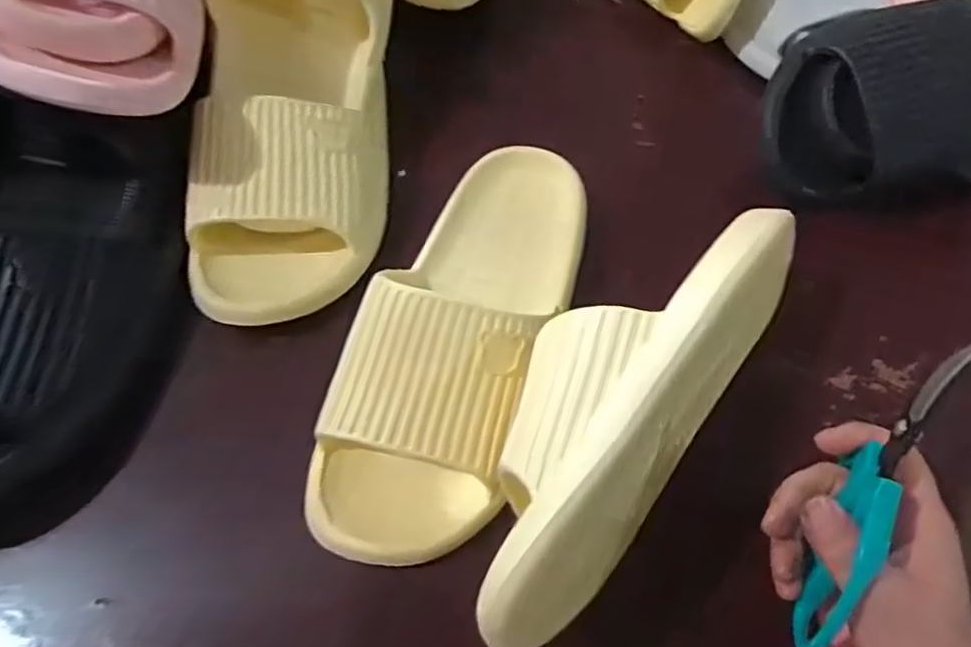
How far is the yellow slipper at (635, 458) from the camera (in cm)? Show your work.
Edges: (767, 209), (489, 646)
Physical size across the line of sight: about 24.2 cm
Size in pixels = sqrt((767 - 489)^2 + (646 - 209)^2) = 518 px
Focal length: about 650 px
Distance = focal length * physical size / size in pixels = 650 * 24.2 / 518 = 30.4 cm
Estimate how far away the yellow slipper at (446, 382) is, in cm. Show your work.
Edges: (517, 146), (380, 567)
Physical size across the line of sight: about 23.1 cm
Size in pixels = sqrt((517 - 380)^2 + (567 - 146)^2) = 443 px
Distance = focal length * physical size / size in pixels = 650 * 23.1 / 443 = 33.9 cm
